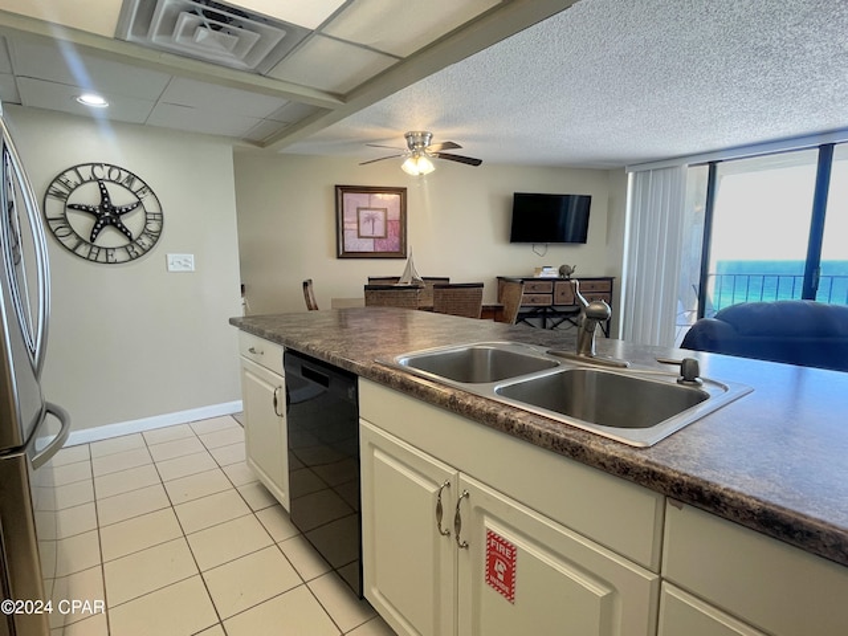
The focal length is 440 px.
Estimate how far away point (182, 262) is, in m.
3.246
